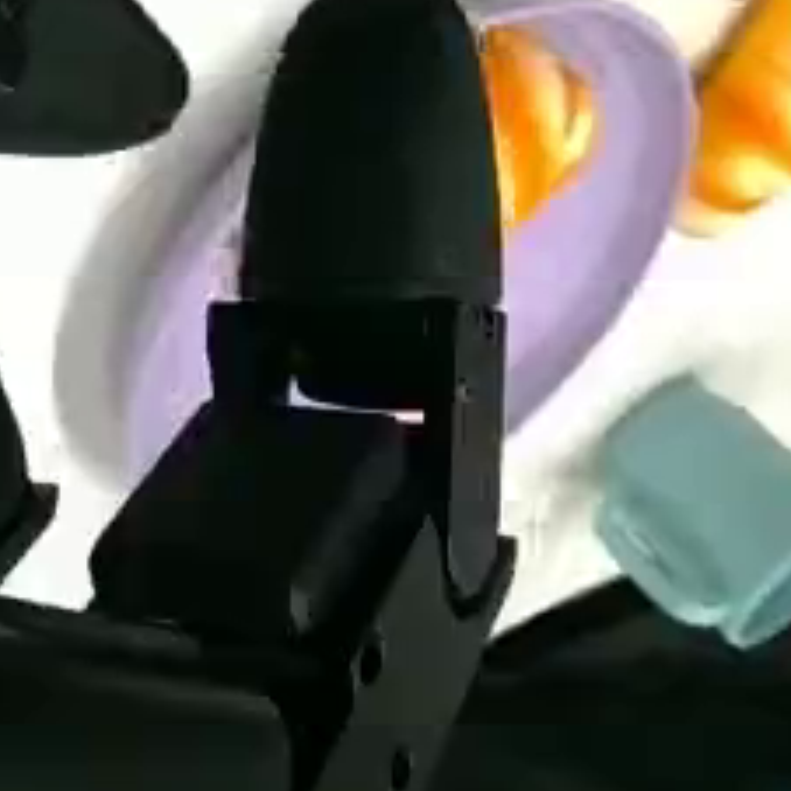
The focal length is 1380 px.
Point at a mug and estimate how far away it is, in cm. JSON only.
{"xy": [719, 519], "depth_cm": 54.1}
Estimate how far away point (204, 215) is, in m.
0.323
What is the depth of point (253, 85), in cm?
31.7
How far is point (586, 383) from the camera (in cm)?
53.4
